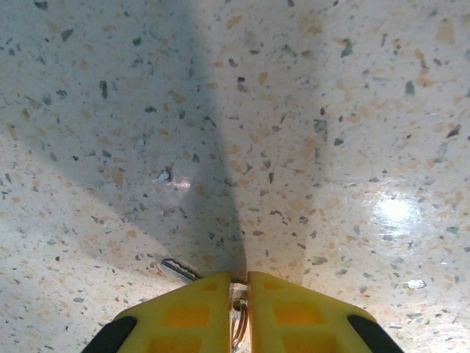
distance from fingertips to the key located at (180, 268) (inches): 0.8
